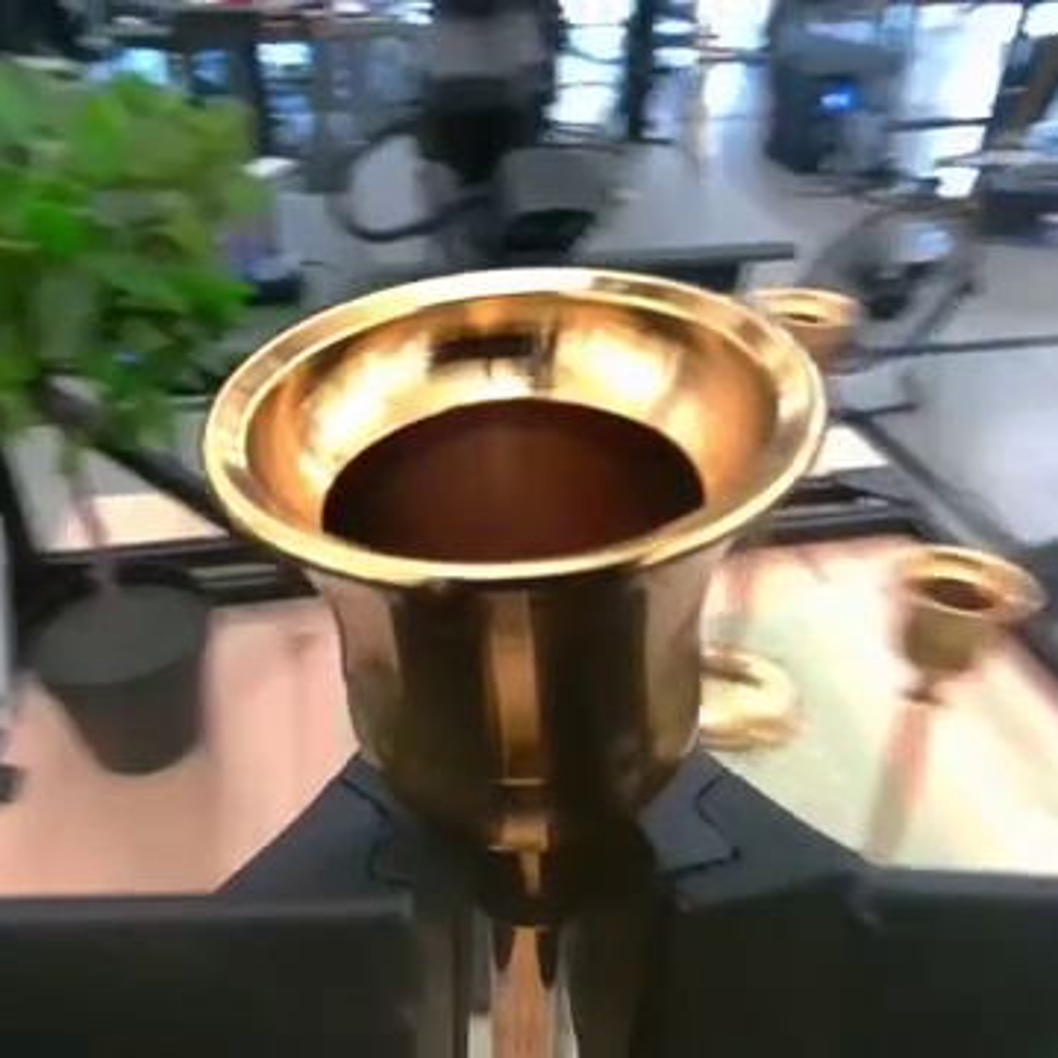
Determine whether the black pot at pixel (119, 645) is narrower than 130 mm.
Yes
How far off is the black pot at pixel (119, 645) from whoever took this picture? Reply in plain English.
Roughly 581 mm from the viewpoint.
